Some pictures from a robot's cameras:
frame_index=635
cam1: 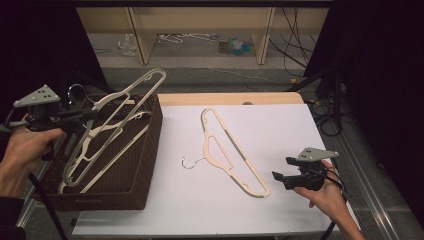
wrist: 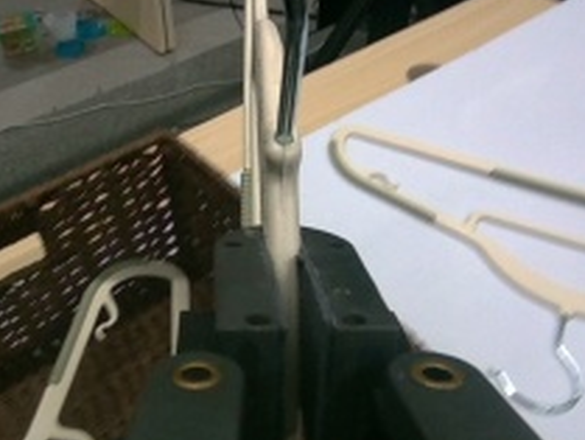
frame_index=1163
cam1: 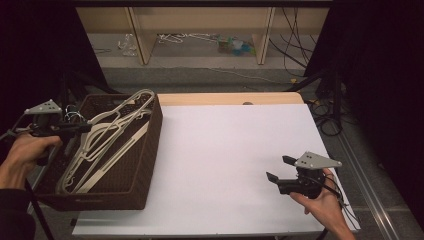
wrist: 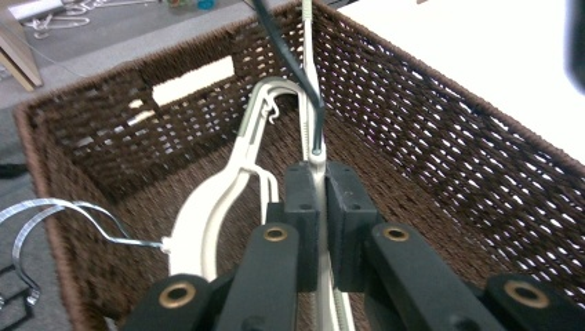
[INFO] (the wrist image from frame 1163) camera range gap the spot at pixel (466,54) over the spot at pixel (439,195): 0.152 meters
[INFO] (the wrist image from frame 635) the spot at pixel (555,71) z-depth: 0.629 meters
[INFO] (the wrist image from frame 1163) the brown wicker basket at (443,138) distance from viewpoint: 0.244 meters
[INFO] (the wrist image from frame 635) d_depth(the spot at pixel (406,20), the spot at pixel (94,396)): 1.287 meters
